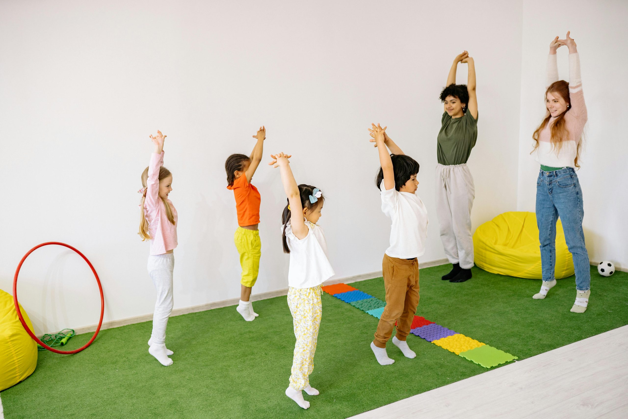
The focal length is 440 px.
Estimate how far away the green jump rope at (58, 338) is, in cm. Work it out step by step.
Edge pixels: (37, 344), (75, 334)
Real size ≈ 26.1 cm
Size in the image = √((75 - 37)² + (344 - 334)²) = 39 px
Distance from the camera = focal length · real size / size in the image = 440 · 26.1 / 39 = 294.5 cm
